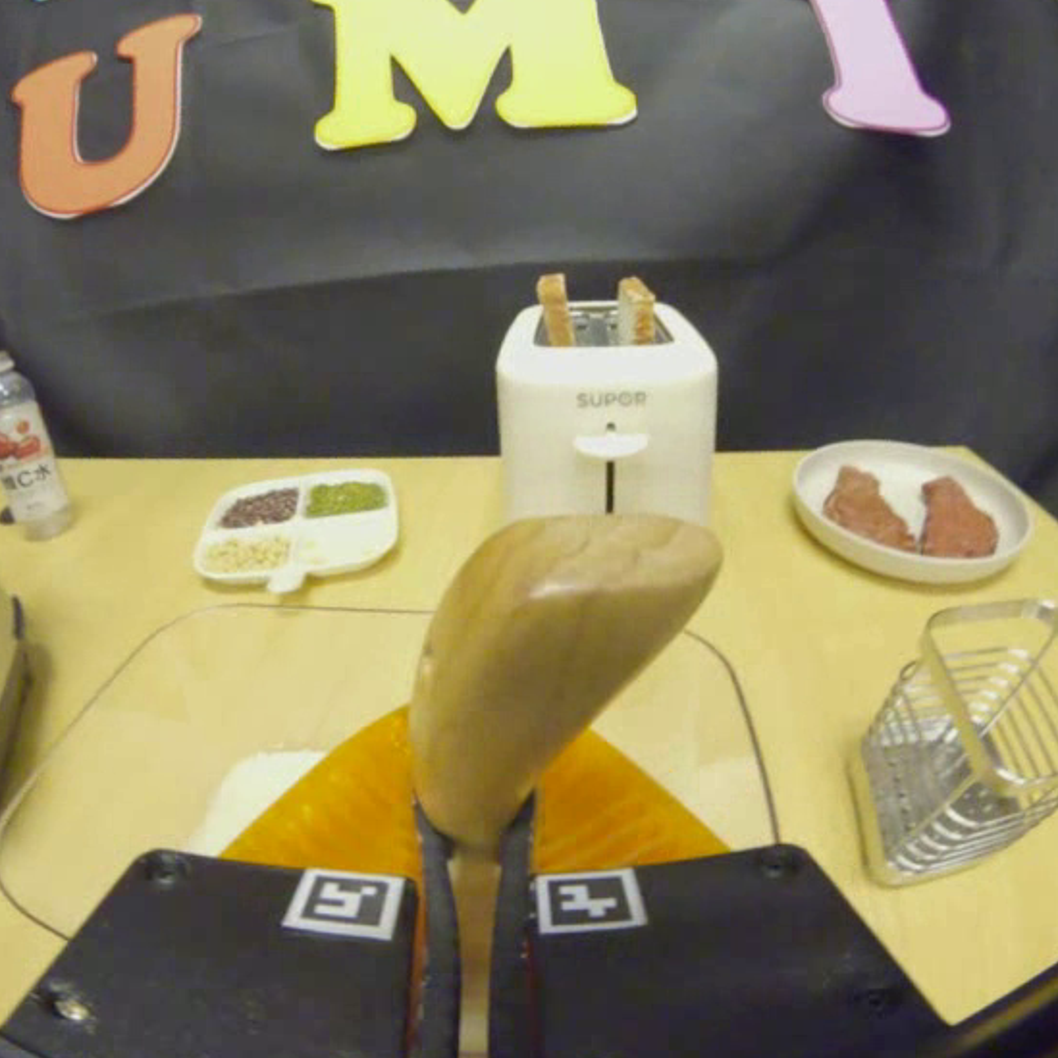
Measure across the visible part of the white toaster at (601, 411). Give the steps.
Actual span ~ 11.6 cm
Endpoints: (498, 408), (716, 415)
Apparent span = sqrt((716 - 498)**2 + (415 - 408)**2) = 218 px
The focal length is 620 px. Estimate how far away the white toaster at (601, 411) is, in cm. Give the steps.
Distance = focal length * actual span / apparent span = 620 * 11.6 / 218 = 33.0 cm
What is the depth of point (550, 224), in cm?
59.8
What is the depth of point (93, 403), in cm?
72.9
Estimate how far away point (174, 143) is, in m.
0.598
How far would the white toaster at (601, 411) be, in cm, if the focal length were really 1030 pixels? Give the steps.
Distance = focal length * actual span / apparent span = 1030 * 11.6 / 218 = 54.8 cm
